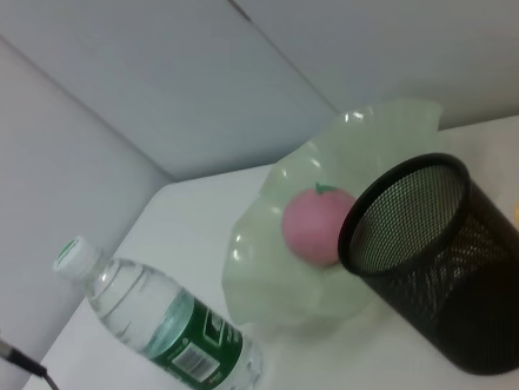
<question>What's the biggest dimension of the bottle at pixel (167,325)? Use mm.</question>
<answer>That's around 183 mm.</answer>
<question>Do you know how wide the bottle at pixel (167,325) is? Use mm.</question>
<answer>Close to 58 mm.</answer>
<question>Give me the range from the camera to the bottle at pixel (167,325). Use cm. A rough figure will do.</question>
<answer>Roughly 51 cm.</answer>
